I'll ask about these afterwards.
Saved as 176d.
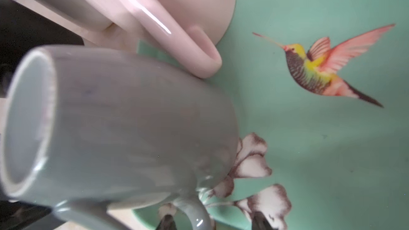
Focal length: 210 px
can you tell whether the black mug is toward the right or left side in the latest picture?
Left.

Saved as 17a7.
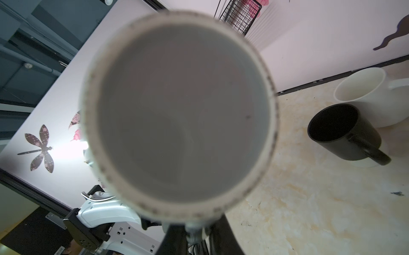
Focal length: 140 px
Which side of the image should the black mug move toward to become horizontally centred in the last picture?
Left.

